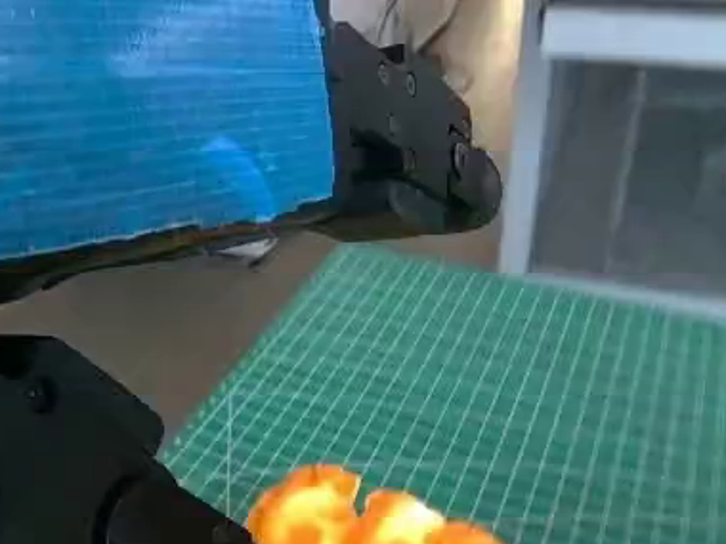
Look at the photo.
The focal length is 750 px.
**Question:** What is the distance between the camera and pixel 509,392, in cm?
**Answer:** 34.1 cm or so.

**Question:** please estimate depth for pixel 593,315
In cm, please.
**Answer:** I'd estimate 39.0 cm.

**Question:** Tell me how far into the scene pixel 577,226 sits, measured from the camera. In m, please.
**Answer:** It's about 1.292 m away.

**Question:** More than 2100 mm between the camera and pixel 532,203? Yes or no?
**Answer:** No.

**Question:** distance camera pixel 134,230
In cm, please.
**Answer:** Approximately 6.8 cm.

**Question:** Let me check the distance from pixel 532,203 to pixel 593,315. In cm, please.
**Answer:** My estimate is 90.9 cm.

